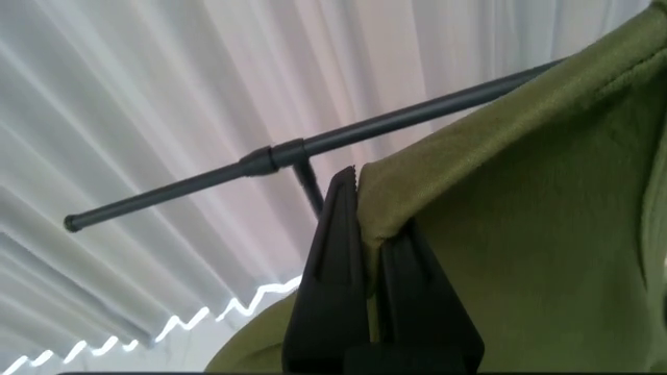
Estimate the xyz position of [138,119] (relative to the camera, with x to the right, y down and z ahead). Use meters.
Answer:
(-0.596, -0.220, 1.033)

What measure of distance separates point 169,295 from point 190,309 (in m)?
0.140

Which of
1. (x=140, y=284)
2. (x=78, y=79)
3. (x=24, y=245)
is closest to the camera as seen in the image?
(x=78, y=79)

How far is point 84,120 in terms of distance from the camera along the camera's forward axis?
3.311 feet

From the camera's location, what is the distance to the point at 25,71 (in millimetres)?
907

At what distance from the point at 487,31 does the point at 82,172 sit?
4.420 feet

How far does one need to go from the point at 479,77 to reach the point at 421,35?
24.1 centimetres

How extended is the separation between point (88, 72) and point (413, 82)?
945mm

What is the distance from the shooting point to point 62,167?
1.090m

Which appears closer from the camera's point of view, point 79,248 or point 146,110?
point 146,110

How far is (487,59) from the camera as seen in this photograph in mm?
1012

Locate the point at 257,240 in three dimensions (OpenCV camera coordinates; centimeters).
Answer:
(-31.8, 21.7, 146.9)

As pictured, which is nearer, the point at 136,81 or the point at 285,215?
the point at 136,81

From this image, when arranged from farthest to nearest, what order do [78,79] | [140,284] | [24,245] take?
[140,284] > [24,245] > [78,79]

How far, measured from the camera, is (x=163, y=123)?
1046 mm

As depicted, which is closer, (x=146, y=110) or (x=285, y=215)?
(x=146, y=110)

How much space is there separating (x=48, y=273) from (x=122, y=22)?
1.046m

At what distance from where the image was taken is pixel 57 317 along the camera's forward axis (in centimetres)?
150.1

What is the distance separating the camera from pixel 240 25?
2.966 ft

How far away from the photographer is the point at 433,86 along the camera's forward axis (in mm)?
1064

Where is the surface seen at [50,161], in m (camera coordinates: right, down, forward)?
(-0.904, -0.092, 1.072)

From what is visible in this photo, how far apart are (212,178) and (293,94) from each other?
0.662 meters

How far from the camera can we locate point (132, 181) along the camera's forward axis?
3.794 feet
